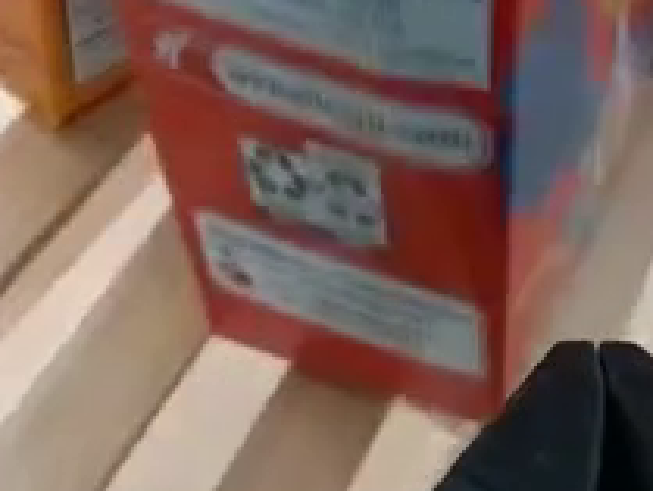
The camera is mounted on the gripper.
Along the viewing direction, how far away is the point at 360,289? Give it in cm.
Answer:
12.2
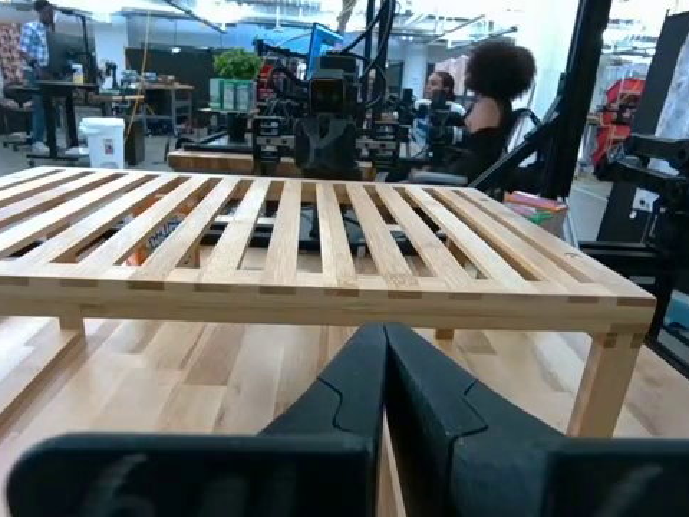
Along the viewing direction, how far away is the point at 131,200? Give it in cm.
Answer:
30.3
